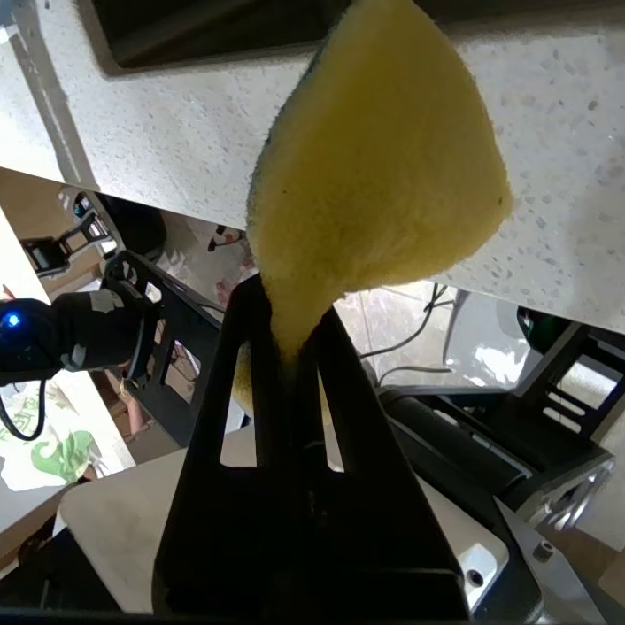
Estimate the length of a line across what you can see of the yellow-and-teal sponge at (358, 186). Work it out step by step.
True size ≈ 4.5 cm
Edge pixels: (296, 86), (416, 280)
Apparent size = √((416 - 296)² + (280 - 86)²) = 228 px
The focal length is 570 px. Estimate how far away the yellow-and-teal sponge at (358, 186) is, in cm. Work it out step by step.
Depth = focal length × true size / apparent size = 570 × 4.5 / 228 = 11.2 cm
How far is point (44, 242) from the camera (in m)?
2.459
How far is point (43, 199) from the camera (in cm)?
255.4
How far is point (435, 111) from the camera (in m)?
0.104
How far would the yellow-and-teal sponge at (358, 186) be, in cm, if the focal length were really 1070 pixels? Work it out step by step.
Depth = focal length × true size / apparent size = 1070 × 4.5 / 228 = 21.1 cm
